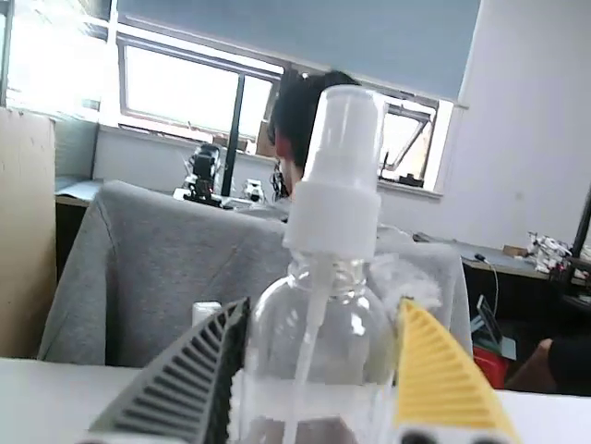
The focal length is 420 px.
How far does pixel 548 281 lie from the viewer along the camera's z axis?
2.05 meters

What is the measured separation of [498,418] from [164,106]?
2.15m

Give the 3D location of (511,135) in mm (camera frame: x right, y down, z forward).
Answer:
(1307, -531, 2550)

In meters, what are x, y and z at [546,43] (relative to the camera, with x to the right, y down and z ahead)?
(1.491, -1.073, 2.487)

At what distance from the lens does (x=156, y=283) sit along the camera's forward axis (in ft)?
1.53

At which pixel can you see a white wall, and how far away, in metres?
(525,121), 2.549 metres

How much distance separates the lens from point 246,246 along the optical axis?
0.46 m

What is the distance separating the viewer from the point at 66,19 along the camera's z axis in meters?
1.37

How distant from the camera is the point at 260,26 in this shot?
6.577 ft

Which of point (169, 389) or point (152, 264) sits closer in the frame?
point (169, 389)

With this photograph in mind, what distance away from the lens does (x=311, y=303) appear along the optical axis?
0.10 m

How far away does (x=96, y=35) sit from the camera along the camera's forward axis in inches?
64.48

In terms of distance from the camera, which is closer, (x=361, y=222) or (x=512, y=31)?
(x=361, y=222)

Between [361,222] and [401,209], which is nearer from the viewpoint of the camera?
[361,222]

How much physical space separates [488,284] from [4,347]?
1.95m

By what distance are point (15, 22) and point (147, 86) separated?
2.858 feet

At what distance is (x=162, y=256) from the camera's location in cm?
46.3

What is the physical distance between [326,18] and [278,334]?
222.0cm
